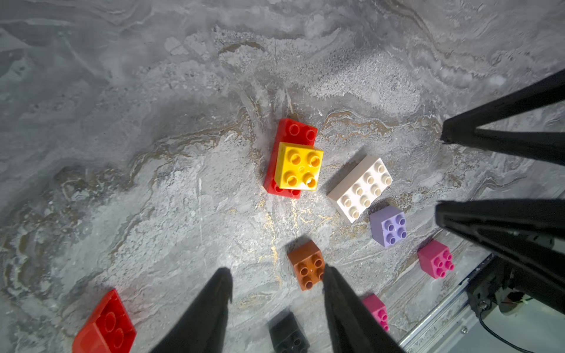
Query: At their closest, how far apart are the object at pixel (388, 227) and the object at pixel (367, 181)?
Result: 1.2 inches.
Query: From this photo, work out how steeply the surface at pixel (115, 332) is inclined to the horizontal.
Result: 86°.
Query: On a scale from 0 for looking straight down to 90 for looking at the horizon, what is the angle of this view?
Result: 22°.
